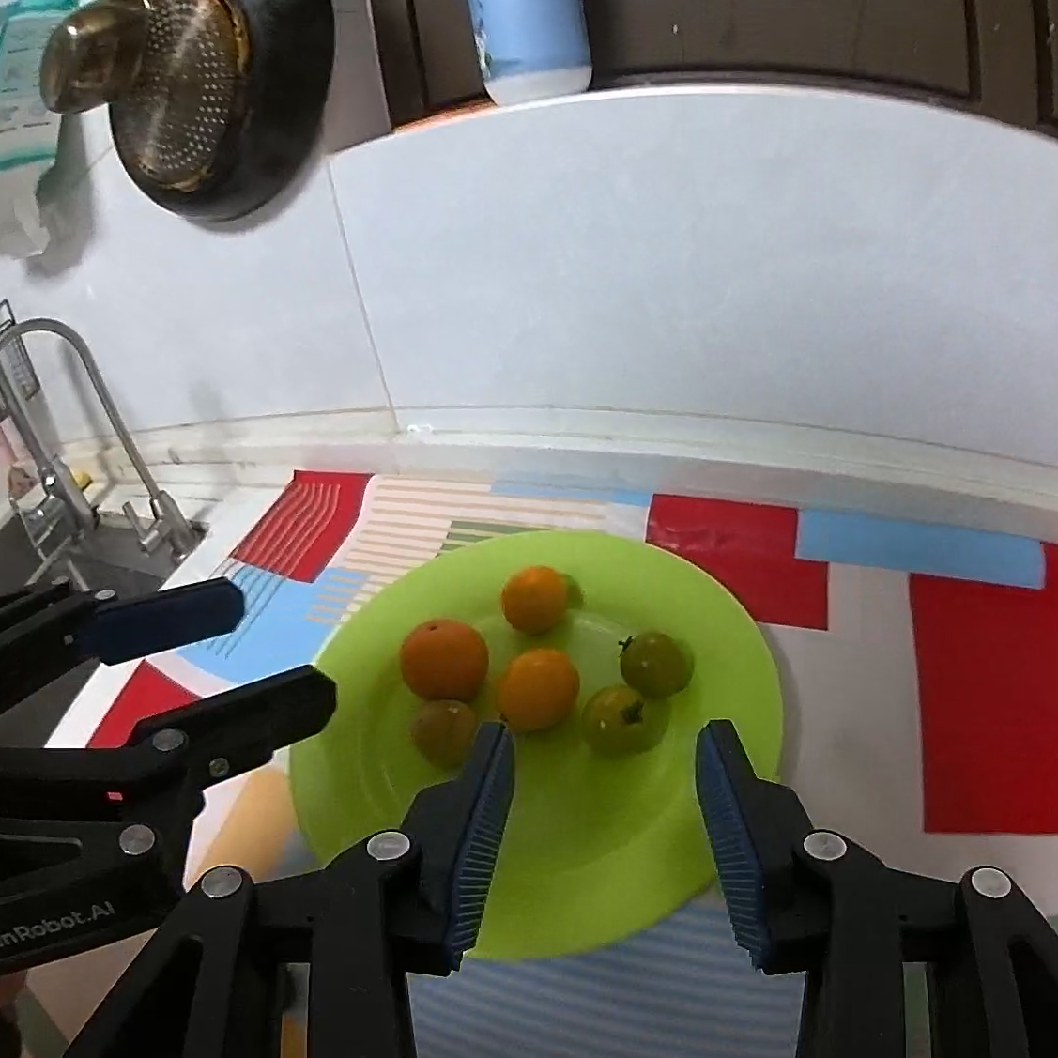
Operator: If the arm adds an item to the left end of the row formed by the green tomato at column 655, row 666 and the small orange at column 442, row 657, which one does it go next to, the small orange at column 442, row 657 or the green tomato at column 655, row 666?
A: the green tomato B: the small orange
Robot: B
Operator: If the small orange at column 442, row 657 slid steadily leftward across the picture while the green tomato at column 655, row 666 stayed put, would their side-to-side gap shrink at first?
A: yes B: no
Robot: B
